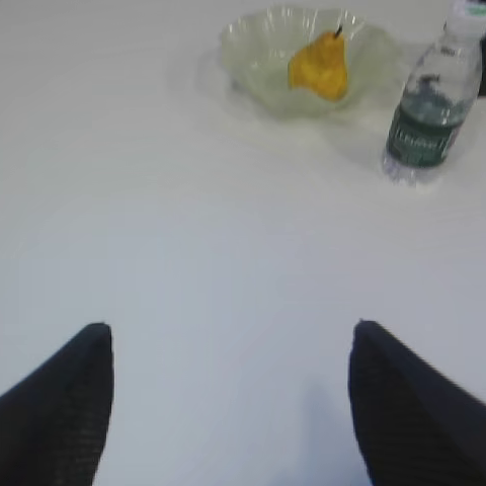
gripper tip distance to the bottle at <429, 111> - 389mm
